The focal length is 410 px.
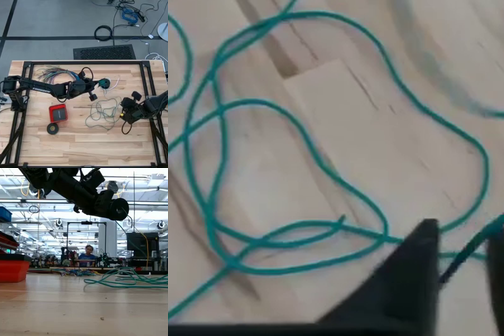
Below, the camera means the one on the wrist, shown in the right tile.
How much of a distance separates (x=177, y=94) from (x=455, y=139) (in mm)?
141

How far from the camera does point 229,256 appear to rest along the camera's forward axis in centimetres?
19.3

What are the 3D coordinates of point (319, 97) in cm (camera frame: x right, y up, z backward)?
(-0.7, 3.7, -22.0)

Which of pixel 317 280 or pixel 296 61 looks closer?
pixel 317 280

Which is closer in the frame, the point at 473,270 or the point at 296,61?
the point at 473,270

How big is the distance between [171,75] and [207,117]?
30 millimetres

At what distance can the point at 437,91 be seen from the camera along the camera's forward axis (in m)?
0.221

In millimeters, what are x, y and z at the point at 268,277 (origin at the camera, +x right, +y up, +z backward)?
(-28, -48, -190)

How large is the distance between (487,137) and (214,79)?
0.144m

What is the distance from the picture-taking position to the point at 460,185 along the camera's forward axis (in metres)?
0.202

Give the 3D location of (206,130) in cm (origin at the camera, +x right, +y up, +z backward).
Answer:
(-6.0, 1.8, -21.4)

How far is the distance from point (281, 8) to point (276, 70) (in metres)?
0.040

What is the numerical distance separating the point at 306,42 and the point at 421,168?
0.309 feet

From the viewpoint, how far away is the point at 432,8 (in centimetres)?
24.1

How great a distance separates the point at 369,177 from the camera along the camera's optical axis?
0.671 ft

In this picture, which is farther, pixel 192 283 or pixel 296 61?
pixel 296 61

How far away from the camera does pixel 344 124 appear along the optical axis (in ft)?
0.705

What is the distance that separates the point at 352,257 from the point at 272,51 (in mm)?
118

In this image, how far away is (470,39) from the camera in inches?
9.18

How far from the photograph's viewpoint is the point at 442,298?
183mm

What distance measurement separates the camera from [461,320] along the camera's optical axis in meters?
0.179
